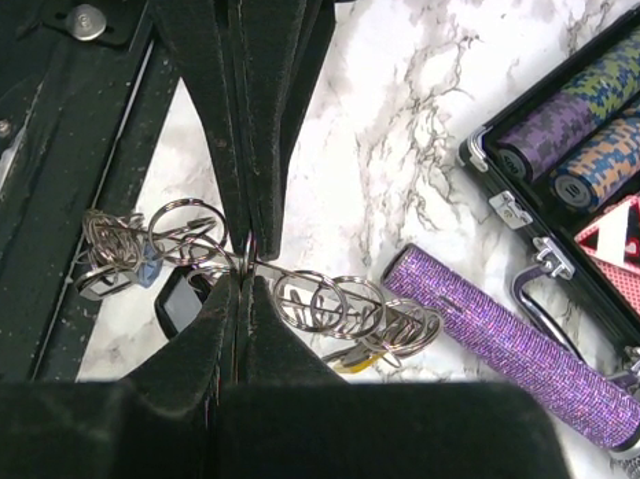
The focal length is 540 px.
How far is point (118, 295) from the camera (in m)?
0.373
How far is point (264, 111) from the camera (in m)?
0.122
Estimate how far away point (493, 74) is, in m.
0.439
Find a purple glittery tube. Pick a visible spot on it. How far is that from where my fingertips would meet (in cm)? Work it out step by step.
Where the fingertips would meet: at (243, 287), depth ≈ 14.9 cm
Purple glittery tube: at (589, 404), depth ≈ 34.4 cm
Ahead = object depth − fingertip depth = 34.4 − 14.9 = 19.5 cm
Right of the fingertips ≈ 21.5 cm
Down from the fingertips ≈ 10.2 cm
Straight-line distance = √(ahead² + right² + down²) = √(19.5² + 21.5² + 10.2²) = 30.8 cm
